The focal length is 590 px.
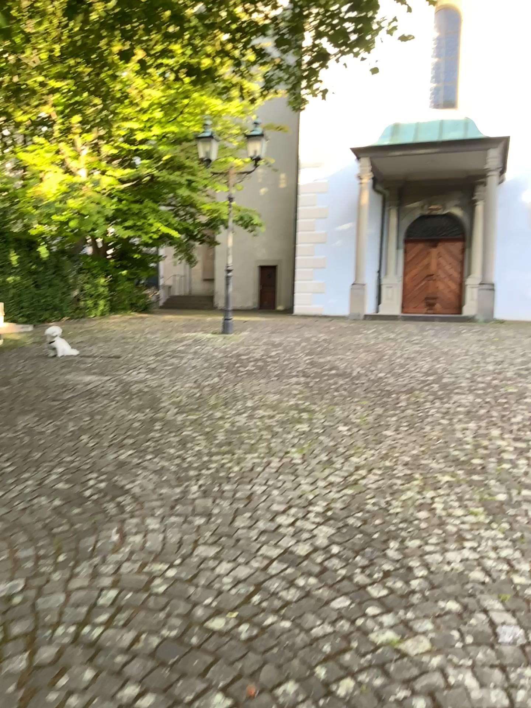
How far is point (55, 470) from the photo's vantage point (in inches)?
137

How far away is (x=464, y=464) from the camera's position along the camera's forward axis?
3418mm

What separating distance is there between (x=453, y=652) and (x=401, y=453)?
6.24ft

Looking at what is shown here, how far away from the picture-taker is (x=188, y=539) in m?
2.56

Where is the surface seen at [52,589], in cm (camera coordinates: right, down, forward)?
(-80, 92, 221)

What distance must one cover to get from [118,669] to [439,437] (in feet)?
9.04

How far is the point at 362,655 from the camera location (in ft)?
5.91

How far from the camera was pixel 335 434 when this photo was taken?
4.09 m

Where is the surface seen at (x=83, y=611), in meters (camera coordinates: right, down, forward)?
(-0.64, 0.94, 2.08)

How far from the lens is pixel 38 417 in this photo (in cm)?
479

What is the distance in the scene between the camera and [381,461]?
11.5 ft

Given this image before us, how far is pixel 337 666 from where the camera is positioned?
1.75 m

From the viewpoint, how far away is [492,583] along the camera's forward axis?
2164 millimetres

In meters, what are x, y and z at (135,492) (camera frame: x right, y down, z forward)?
(-0.68, 0.77, 3.10)

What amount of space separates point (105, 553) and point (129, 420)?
86.9 inches

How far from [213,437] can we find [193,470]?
0.66 m
